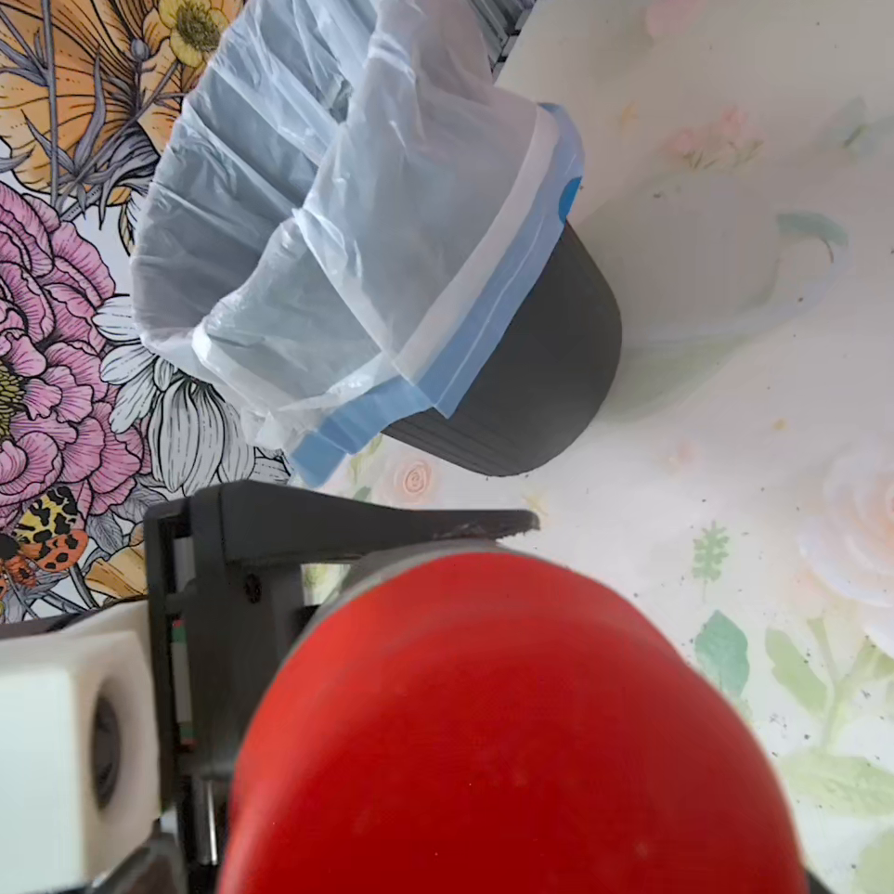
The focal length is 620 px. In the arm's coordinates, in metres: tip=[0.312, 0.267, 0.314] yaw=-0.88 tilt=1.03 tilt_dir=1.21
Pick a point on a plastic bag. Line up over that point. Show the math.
Plastic bag: at (361, 190)
Spot straight below the gripper: (848, 798)
Offset right in the picture: about -0.087 m
Offset up in the picture: about 0.215 m
Picture right, in the arm's axes = (cos(yaw), sin(yaw)) = (cos(-0.88), sin(-0.88)) = (0.637, -0.771)
Picture up, in the arm's axes = (-sin(yaw), cos(yaw)) = (0.771, 0.637)
Move = offset right * picture right + offset up * picture up = -0.087 * (0.637, -0.771) + 0.215 * (0.771, 0.637) = (0.110, 0.204) m
Target = tip + move = (0.312, 0.267) + (0.110, 0.204) = (0.422, 0.471) m
Distance to move = sqrt(0.110^2 + 0.204^2) = 0.232 m
Lined up to begin with (within 0.02 m)? 0.232 >= 0.02, so no
